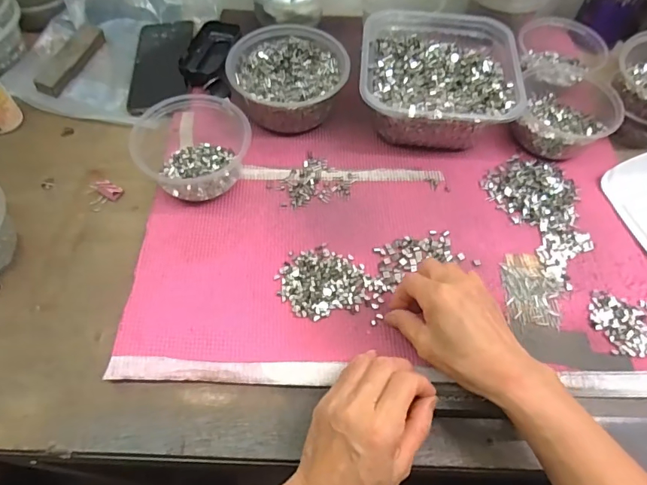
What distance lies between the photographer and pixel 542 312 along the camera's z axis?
427 mm

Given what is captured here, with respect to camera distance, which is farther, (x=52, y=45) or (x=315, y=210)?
(x=52, y=45)

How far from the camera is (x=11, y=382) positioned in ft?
1.29

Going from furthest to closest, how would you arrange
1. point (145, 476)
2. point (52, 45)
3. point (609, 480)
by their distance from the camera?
point (145, 476) > point (52, 45) > point (609, 480)

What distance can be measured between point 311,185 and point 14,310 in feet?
1.03

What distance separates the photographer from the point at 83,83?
58.5 centimetres

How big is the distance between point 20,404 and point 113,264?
14.1cm

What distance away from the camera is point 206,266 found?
17.40 inches

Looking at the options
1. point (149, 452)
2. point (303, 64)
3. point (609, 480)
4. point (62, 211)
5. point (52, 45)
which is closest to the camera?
point (609, 480)

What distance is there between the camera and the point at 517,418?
1.027 ft

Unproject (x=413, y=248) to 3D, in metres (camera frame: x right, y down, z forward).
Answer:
(0.091, 0.006, 0.456)

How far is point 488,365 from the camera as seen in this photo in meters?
0.32

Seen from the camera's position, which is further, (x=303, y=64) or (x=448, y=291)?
(x=303, y=64)

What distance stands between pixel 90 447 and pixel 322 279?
0.24 metres

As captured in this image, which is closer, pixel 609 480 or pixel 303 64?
pixel 609 480

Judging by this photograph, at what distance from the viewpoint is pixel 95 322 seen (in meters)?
0.42

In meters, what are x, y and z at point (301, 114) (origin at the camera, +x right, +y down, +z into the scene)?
(-0.024, -0.141, 0.499)

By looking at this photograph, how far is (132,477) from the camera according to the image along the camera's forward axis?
0.91 meters

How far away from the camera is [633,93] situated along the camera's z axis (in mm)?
502

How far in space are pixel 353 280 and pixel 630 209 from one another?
315 millimetres

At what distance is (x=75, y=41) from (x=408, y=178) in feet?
1.52

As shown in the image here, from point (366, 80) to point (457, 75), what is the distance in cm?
13.1

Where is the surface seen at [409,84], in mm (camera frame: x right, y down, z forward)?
(101, -185, 532)
